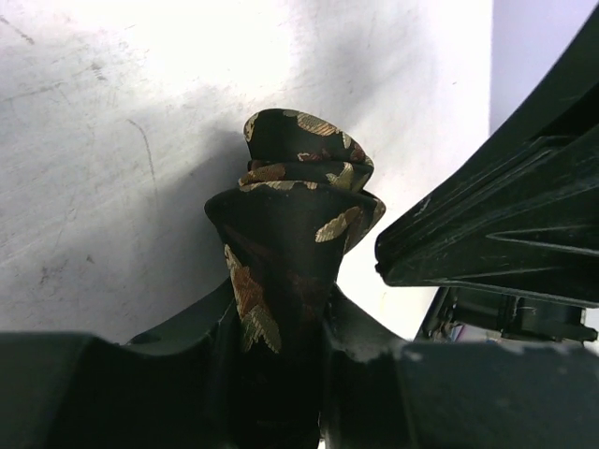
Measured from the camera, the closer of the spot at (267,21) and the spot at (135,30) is the spot at (135,30).
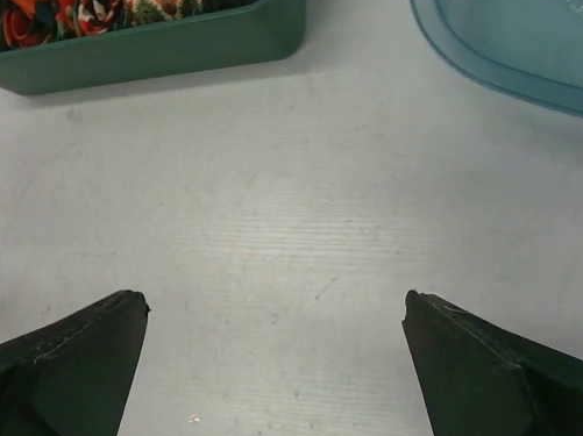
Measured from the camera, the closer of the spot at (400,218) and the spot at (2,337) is the spot at (400,218).
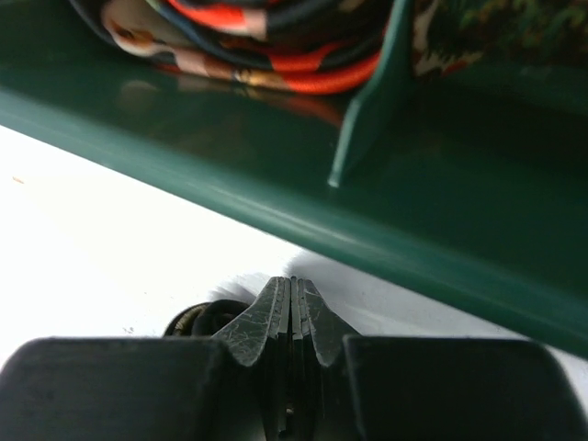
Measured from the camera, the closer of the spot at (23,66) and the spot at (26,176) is the spot at (23,66).
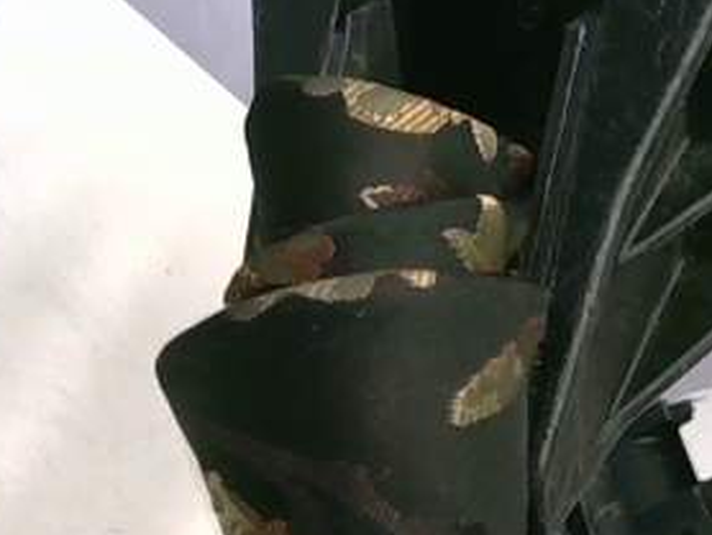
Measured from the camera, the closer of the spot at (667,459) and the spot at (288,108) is the spot at (288,108).
